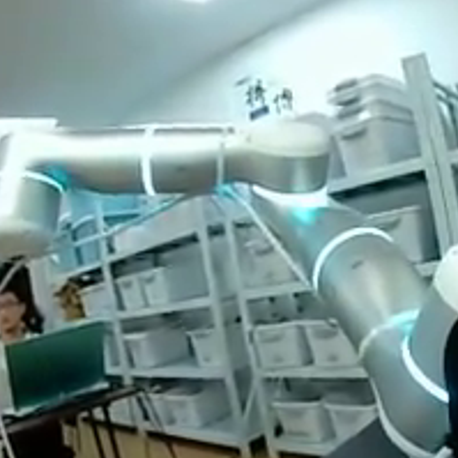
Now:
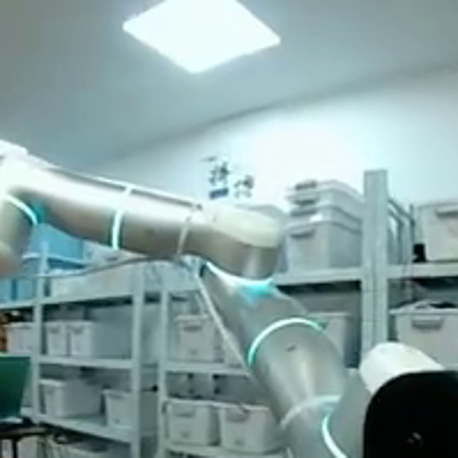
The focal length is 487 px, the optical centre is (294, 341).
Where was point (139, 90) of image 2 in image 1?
[152, 33]
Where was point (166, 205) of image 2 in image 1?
[196, 137]
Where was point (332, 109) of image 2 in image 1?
[354, 5]
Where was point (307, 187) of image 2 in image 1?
[347, 87]
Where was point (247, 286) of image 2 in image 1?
[300, 202]
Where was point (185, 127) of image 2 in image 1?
[209, 57]
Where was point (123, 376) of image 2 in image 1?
[204, 314]
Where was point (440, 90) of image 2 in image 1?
out of view
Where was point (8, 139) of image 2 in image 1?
[32, 114]
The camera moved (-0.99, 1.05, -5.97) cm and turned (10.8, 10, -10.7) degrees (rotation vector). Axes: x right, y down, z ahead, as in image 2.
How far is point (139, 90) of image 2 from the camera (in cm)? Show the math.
In image 1: (152, 33)
Lens distortion: too large to triangulate
Estimated depth ≈ 266.8 cm
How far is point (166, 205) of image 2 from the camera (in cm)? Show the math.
In image 1: (196, 137)
Lens distortion: too large to triangulate
Estimated depth ≈ 65.2 cm
